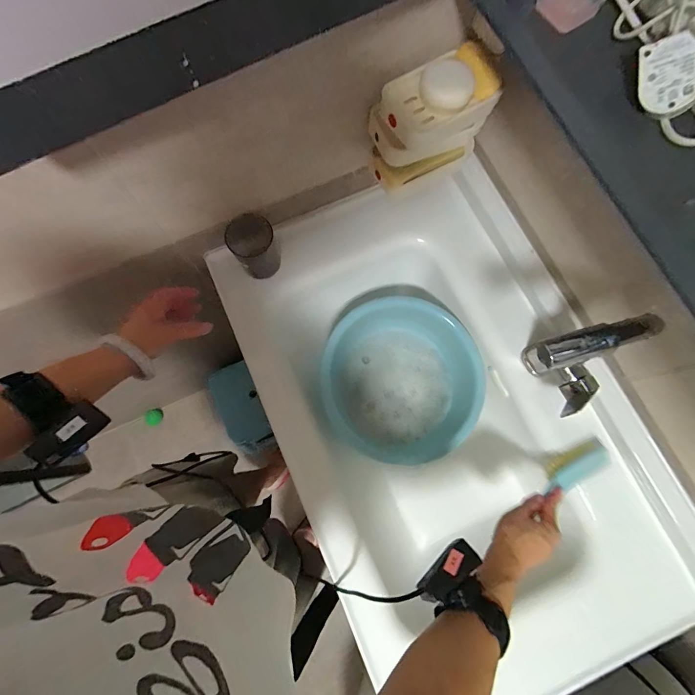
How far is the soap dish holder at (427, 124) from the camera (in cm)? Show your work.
Edge pixels: (371, 151), (501, 83)
True size ≈ 19.9 cm
Size in the image = √((501 - 371)² + (151 - 83)²) = 147 px
Focal length ≈ 370 px
Distance from the camera = focal length · true size / size in the image = 370 · 19.9 / 147 = 50.1 cm
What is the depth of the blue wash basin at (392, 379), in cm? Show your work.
Edge pixels: (402, 295), (402, 465)
True size ≈ 30.4 cm
Size in the image = 465 - 295 = 170 px
Distance from the camera = focal length · true size / size in the image = 370 · 30.4 / 170 = 66.2 cm
